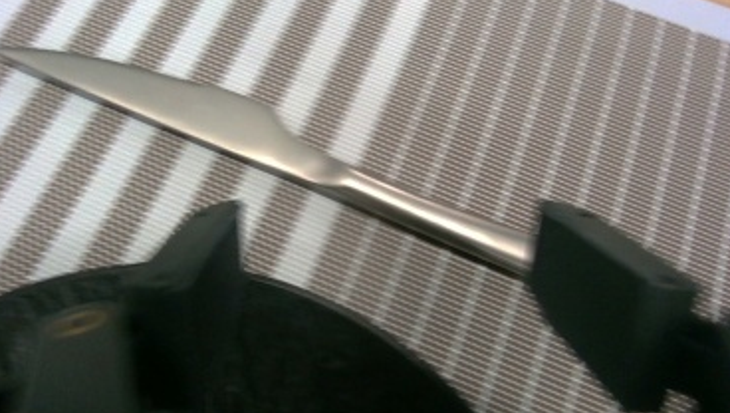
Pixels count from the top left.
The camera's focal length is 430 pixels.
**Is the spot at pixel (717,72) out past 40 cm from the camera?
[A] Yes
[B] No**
[B]

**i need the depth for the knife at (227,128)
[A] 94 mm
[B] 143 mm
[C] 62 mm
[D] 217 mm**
[B]

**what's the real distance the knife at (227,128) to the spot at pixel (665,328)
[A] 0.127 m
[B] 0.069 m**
[A]

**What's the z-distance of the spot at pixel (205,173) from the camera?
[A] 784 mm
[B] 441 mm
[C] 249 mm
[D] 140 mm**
[D]

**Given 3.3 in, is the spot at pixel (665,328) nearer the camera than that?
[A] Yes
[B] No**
[A]

